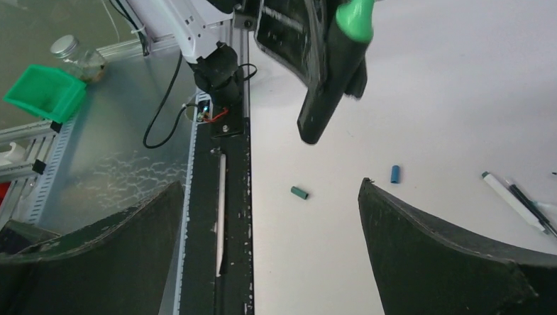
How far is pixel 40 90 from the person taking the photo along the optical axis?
81.0 centimetres

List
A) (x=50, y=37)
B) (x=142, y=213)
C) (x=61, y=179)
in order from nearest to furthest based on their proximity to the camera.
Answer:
1. (x=142, y=213)
2. (x=61, y=179)
3. (x=50, y=37)

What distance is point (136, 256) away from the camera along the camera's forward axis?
3.83 inches

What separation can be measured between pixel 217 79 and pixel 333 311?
441mm

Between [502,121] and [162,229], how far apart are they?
60.2 centimetres

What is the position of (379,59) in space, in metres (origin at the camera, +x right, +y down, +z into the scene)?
(0.218, -0.214, 0.663)

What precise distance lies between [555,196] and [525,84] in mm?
223

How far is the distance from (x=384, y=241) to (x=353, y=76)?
0.265 ft

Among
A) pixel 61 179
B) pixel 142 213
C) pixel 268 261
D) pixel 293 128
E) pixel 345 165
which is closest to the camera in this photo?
pixel 142 213

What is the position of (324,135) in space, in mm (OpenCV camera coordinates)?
(88, -42, 592)

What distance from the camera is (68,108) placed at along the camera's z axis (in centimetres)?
76.1

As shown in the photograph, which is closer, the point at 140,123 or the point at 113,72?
the point at 140,123

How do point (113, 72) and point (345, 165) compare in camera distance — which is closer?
point (345, 165)

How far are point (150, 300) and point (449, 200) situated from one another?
485mm

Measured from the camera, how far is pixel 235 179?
583mm

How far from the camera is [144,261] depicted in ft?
0.339

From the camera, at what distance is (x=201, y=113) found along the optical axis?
2.251ft

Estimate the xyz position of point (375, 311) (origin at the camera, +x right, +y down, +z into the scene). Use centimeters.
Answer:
(13.4, 21.4, 42.5)

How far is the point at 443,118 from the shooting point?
55.6 centimetres

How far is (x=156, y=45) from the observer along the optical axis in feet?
2.862

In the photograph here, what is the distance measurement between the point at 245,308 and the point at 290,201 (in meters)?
0.185

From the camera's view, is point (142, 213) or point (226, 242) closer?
point (142, 213)

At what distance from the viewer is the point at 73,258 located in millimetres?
66
